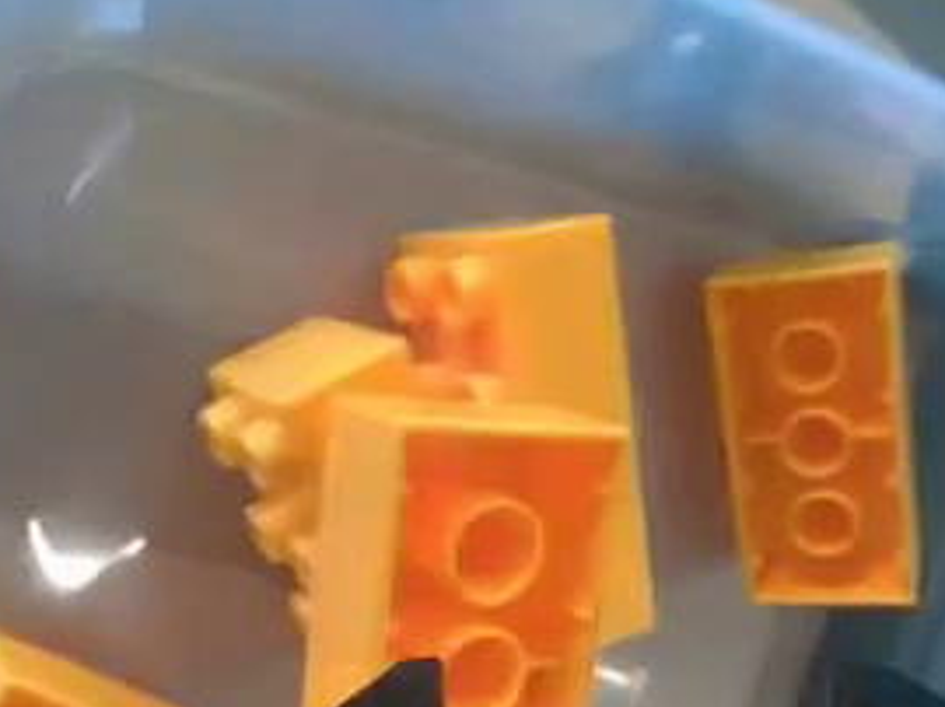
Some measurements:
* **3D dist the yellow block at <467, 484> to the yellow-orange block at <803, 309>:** 9.7 centimeters
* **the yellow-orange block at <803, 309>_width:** 3.3 centimeters
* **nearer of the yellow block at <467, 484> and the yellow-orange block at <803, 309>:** The yellow block
